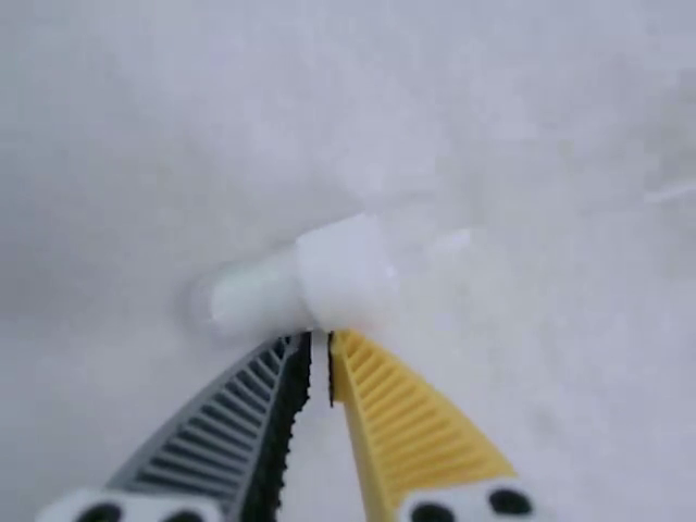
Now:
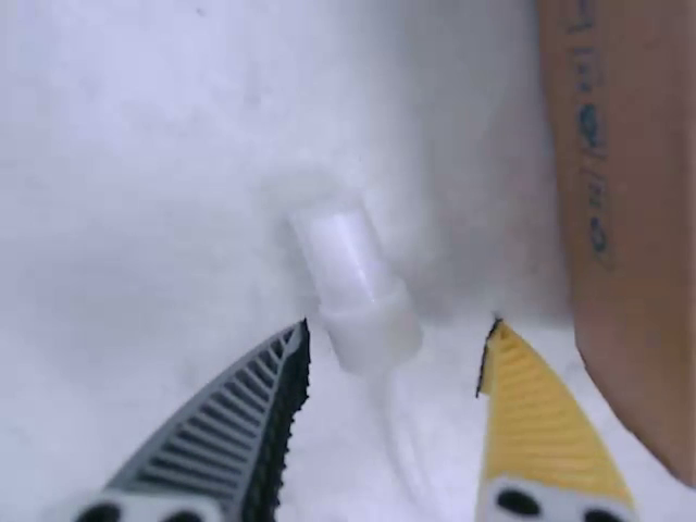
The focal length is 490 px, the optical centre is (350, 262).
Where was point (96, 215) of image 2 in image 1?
out of view
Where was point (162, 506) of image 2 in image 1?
on the gripper
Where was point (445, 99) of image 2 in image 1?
out of view
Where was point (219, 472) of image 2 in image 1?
on the gripper
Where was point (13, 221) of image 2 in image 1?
out of view
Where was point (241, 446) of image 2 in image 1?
on the gripper
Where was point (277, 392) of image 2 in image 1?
on the gripper
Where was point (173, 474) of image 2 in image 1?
on the gripper
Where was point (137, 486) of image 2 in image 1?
on the gripper
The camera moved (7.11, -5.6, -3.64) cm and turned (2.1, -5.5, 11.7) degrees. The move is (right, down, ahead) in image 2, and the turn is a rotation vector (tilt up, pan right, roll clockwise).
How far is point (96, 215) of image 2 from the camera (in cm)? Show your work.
In image 1: out of view, so can't triangulate
Depth ≈ 12.8 cm
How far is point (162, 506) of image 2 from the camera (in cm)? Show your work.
In image 1: it moves with the camera, so can't triangulate
Depth ≈ 7.3 cm
